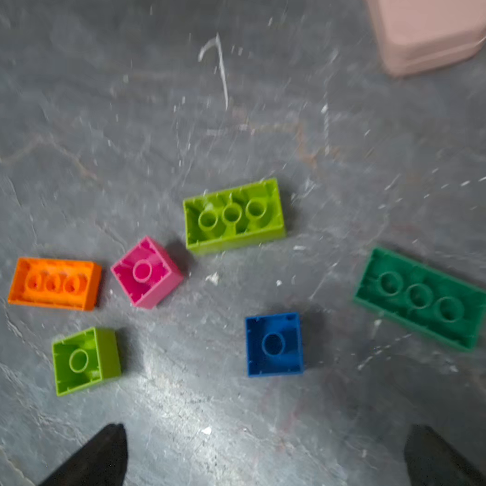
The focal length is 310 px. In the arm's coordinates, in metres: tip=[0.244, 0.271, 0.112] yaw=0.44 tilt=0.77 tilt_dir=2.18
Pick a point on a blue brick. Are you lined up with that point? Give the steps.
Blue brick: pixel (273, 343)
Where the gripper would land if lowered straight down: (298, 402)
Gap right in the image: about -0.014 m
Gap up in the image: about 0.032 m
Image right, in the arm's axes = (cos(yaw), sin(yaw)) = (cos(0.44), sin(0.44)) = (0.905, 0.426)
Image up, in the arm's axes = (-sin(yaw), cos(yaw)) = (-0.426, 0.905)
Move = gap right * image right + gap up * image up = -0.014 * (0.905, 0.426) + 0.032 * (-0.426, 0.905) = (-0.026, 0.023) m
Goal = tip + move = (0.244, 0.271) + (-0.026, 0.023) = (0.218, 0.294) m
Length of the move = sqrt((-0.026)^2 + 0.023^2) = 0.035 m
Lined up (within 0.02 m)? 0.035 >= 0.02, so no
